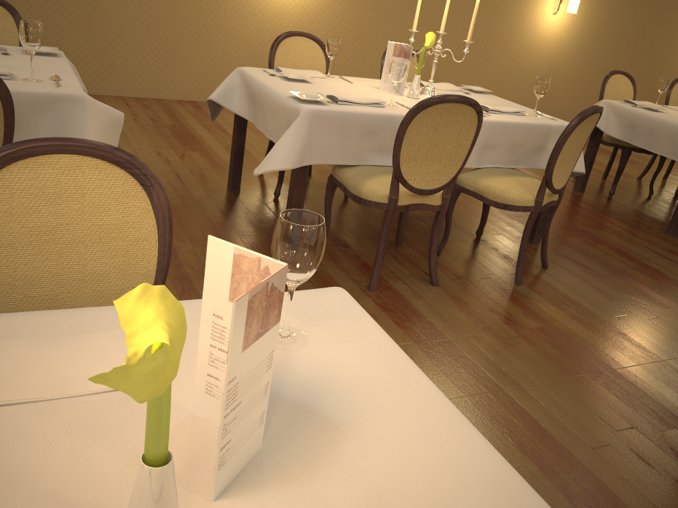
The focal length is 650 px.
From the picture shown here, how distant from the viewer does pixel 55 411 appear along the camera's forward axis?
0.86 metres

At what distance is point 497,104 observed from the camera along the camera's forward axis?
3972 mm

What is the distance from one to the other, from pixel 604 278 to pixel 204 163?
2.65m

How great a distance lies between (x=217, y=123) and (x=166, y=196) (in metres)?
4.23

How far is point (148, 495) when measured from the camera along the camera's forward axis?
64 cm

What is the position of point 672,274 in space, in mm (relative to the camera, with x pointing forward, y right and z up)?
(3936, 2020, -121)

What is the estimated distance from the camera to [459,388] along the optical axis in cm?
243

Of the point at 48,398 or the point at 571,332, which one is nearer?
the point at 48,398

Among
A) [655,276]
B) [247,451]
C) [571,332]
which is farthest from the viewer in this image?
[655,276]

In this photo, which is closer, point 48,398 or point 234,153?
point 48,398

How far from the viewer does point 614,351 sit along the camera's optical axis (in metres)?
2.91

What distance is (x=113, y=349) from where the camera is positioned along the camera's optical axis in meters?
0.98

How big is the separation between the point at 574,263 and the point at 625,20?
5.60 metres

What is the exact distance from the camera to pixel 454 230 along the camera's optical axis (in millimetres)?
4012

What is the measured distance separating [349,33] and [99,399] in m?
6.14

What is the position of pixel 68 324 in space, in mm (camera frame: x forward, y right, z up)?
(1054, -442, -116)

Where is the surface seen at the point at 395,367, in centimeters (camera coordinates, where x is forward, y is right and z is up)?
(110, 10, -19)

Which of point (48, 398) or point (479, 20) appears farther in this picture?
point (479, 20)

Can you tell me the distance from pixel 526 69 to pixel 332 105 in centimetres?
535

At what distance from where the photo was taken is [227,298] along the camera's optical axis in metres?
0.81

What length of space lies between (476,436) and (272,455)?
313 millimetres

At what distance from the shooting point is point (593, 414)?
242 cm

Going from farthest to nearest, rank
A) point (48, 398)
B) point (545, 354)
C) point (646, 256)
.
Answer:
point (646, 256) > point (545, 354) > point (48, 398)
